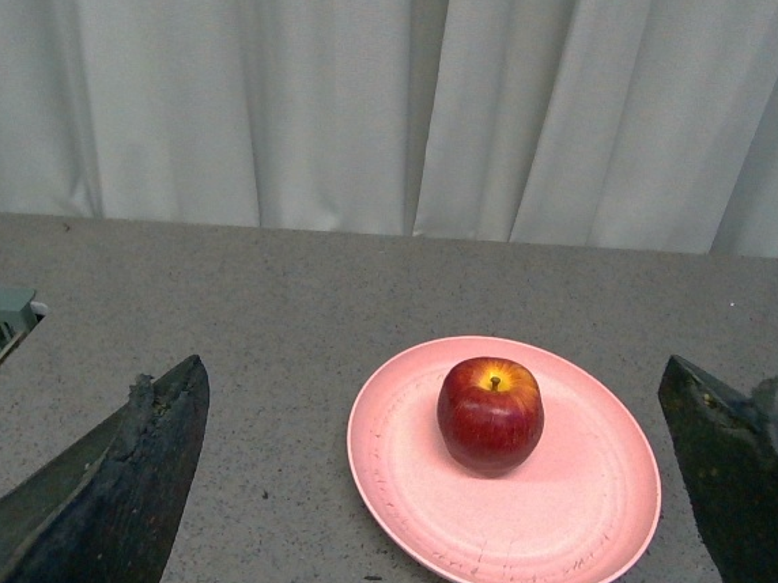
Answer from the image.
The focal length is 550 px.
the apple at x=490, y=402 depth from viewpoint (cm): 36.7
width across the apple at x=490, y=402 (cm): 7.3
